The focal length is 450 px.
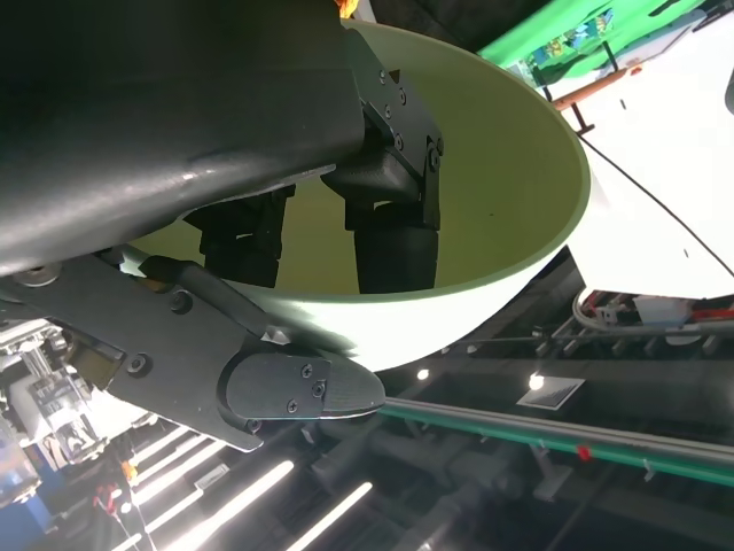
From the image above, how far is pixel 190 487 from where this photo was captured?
5.10 metres

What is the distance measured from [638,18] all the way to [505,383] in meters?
4.48

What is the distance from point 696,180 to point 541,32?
129.2 cm

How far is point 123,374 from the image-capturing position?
0.257 feet

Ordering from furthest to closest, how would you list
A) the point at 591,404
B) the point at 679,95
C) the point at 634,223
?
the point at 591,404, the point at 634,223, the point at 679,95

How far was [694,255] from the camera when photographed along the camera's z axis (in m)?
1.85

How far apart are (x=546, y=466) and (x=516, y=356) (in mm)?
1642

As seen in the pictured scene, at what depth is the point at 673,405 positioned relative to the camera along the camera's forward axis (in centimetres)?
363.1

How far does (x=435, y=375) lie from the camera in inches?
220.39

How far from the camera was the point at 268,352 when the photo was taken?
0.332ft

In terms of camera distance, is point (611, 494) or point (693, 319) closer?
point (611, 494)

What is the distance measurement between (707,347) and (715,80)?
11.103 feet

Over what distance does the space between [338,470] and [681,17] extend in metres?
4.95

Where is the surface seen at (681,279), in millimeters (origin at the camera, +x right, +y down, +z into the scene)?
(1356, 13, 1959)

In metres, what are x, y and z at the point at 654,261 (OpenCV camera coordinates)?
(1.275, -0.070, 2.028)

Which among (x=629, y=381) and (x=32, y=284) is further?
(x=629, y=381)

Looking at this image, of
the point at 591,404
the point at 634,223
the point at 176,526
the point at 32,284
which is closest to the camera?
the point at 32,284

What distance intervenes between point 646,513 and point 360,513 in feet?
8.15

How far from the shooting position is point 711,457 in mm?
2859

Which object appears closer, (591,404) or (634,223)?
(634,223)

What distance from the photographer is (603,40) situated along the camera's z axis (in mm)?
888

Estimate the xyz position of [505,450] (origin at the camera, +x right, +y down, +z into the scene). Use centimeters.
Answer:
(121.7, 162.6, 417.3)

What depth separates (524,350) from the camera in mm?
5314
